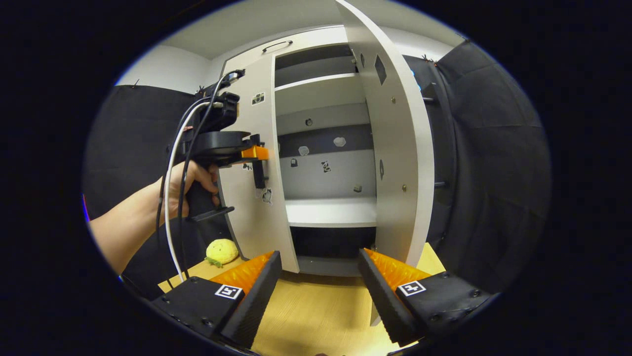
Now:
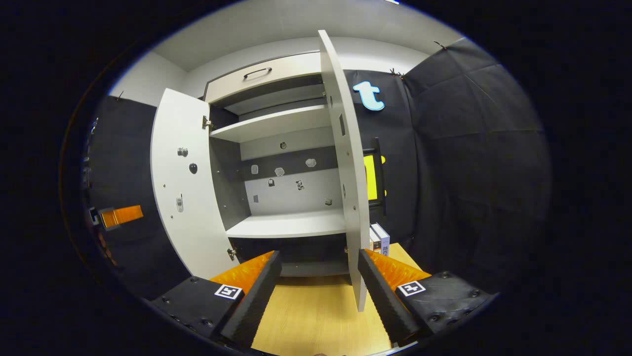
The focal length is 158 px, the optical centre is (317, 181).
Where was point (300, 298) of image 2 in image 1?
[309, 299]
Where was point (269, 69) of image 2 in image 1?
[290, 42]
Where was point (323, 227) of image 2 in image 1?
[351, 218]
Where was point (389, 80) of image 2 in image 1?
[423, 66]
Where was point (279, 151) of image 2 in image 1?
[304, 128]
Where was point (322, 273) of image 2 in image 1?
[339, 273]
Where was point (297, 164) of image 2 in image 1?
[324, 143]
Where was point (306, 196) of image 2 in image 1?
[333, 180]
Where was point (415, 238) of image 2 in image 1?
[445, 238]
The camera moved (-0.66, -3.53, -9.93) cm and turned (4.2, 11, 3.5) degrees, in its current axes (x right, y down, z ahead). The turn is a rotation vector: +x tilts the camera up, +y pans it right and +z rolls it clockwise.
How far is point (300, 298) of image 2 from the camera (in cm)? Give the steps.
Same point in image 1: (309, 299)
Lens distortion: too large to triangulate
Estimated depth: about 43.6 cm
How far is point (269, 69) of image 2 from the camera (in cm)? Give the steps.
Same point in image 1: (290, 42)
Lens distortion: too large to triangulate
Estimated depth: about 43.7 cm
